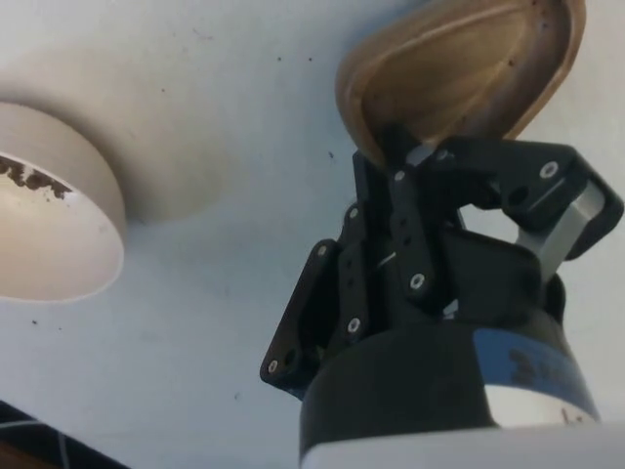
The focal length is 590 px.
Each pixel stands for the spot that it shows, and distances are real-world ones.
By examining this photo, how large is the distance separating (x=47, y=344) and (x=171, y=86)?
0.302 m

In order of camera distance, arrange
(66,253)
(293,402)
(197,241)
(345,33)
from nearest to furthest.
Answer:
(345,33)
(66,253)
(197,241)
(293,402)

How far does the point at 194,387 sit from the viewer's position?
544 mm

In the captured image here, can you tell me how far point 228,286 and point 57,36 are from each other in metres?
0.199

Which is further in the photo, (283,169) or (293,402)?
(293,402)

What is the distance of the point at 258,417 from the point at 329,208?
0.322m

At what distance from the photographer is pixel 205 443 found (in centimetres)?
65.3

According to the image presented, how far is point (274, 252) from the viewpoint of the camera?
37.9cm

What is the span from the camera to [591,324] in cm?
42.7

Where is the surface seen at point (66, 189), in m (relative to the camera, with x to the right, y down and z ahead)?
(-0.137, -0.031, 0.331)

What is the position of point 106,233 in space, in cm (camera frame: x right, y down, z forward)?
(-11.6, -0.6, 33.3)

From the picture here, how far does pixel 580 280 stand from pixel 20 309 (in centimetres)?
39.6

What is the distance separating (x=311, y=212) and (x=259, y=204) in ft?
0.100

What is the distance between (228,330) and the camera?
0.460 m

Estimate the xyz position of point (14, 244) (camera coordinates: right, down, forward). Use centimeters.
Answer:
(-17.0, 0.0, 33.9)

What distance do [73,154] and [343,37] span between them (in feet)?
0.429

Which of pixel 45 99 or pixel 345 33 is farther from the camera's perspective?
pixel 45 99

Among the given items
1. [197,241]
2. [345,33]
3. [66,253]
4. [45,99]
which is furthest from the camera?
[197,241]

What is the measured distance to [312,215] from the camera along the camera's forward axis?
1.143 ft

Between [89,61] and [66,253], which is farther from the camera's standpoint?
[66,253]

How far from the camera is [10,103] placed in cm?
29.3

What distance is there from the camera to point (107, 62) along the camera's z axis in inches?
10.73

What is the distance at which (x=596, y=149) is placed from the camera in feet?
0.977
